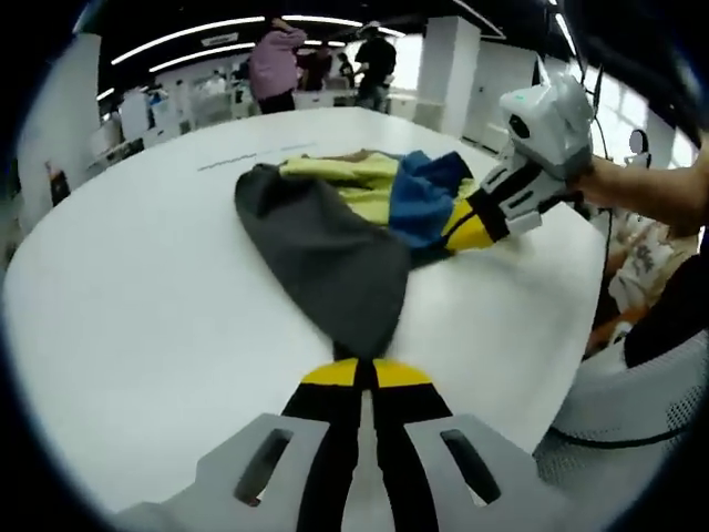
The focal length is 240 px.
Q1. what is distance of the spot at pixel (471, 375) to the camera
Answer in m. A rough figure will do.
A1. 0.14 m

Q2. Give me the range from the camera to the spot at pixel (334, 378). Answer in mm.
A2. 91 mm

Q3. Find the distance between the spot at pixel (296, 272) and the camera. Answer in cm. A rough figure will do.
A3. 18 cm

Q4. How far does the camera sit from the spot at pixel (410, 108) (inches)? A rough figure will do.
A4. 105 in

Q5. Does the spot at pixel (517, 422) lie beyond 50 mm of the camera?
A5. yes

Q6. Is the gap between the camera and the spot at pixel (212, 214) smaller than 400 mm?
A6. yes

